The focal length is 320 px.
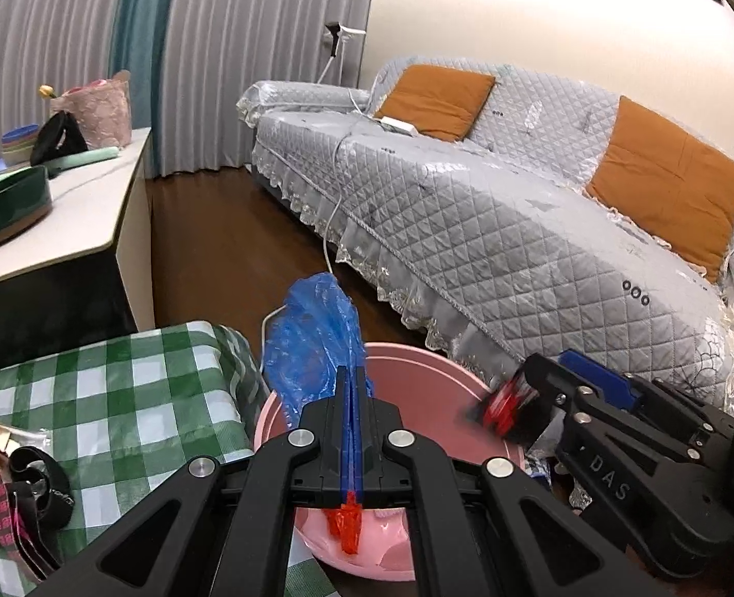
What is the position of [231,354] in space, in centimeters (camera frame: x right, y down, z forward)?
(-14.0, 5.9, 30.3)

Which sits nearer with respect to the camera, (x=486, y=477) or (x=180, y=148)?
(x=486, y=477)

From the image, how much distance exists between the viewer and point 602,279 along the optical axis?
0.352 meters

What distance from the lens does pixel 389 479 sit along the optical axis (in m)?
0.068

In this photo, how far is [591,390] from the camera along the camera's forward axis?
4.27 inches

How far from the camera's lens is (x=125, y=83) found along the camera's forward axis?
468mm

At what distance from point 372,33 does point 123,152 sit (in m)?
2.010

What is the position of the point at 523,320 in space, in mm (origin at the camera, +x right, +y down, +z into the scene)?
(257, 36, 476)

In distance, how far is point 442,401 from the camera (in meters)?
0.354

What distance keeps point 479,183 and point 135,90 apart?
74.02 inches

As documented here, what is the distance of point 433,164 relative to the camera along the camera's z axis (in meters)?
0.591

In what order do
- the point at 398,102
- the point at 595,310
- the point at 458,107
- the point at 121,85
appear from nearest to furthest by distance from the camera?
the point at 595,310 → the point at 121,85 → the point at 458,107 → the point at 398,102

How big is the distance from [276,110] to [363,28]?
1163 mm

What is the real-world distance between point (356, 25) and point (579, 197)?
2.027m

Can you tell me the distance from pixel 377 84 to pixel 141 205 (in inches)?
61.54

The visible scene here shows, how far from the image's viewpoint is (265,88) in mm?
1249

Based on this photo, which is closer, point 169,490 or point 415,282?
point 169,490

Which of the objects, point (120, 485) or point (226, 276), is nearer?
point (120, 485)

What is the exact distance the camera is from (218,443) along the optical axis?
188mm

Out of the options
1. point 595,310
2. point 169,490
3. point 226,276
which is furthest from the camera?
point 226,276

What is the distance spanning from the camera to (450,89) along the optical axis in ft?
3.569

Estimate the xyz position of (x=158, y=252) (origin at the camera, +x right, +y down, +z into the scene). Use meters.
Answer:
(-0.739, -0.164, 0.946)

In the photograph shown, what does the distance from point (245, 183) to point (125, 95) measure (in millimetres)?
1177
